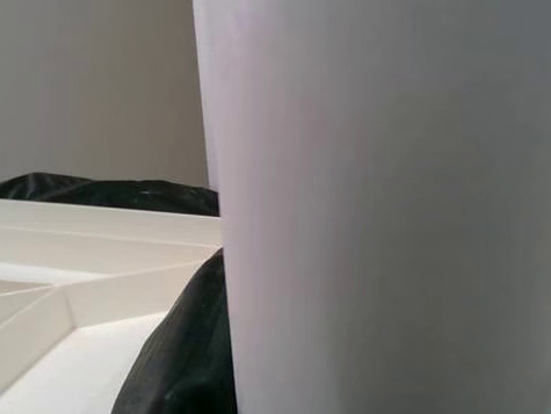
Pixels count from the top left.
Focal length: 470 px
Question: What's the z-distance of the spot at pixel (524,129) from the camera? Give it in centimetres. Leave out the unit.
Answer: 4.3

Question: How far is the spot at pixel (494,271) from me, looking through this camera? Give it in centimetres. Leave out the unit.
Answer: 5.0

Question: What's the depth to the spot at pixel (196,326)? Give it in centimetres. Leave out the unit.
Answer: 6.5

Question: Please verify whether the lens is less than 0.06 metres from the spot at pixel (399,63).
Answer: Yes.

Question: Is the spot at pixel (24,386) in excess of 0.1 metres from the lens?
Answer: Yes.

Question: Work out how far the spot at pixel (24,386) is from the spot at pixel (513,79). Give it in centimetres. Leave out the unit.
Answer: 26.5

